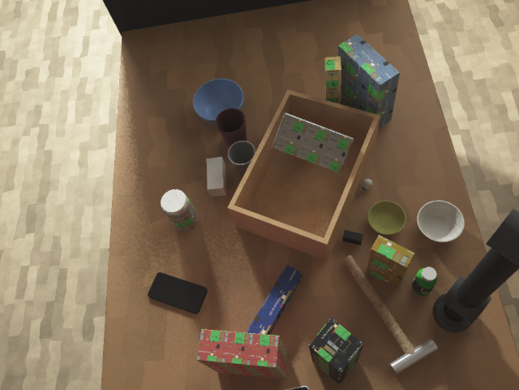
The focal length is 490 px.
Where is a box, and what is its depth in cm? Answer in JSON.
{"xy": [242, 353], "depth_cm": 96.7}
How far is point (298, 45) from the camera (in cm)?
156.0
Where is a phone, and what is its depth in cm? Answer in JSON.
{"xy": [178, 292], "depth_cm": 124.0}
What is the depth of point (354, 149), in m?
1.363
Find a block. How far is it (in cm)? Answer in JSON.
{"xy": [352, 237], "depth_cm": 122.3}
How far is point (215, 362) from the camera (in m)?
0.979
